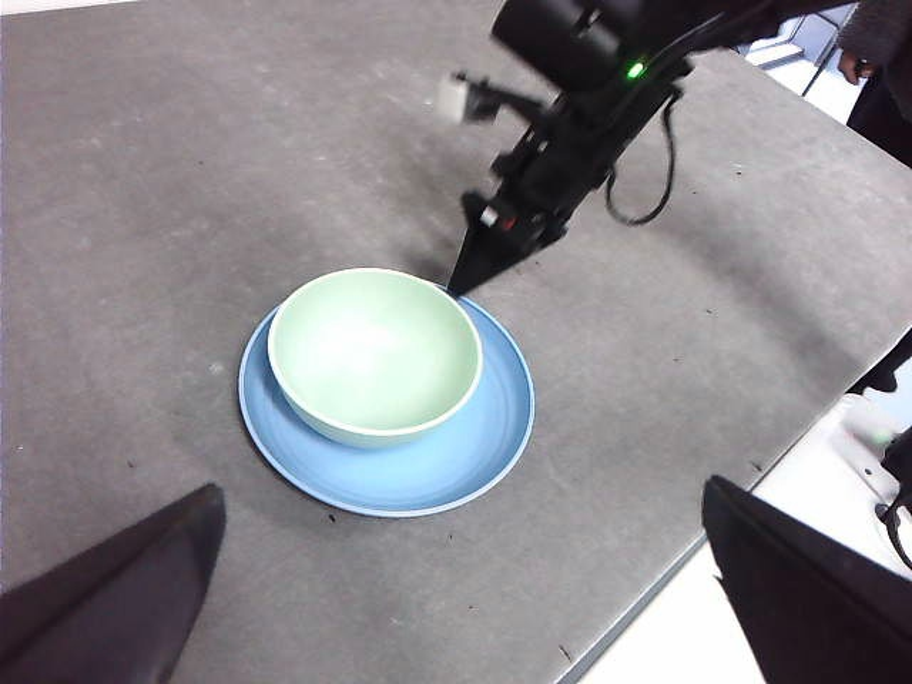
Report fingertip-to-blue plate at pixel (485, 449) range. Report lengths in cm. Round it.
~33 centimeters
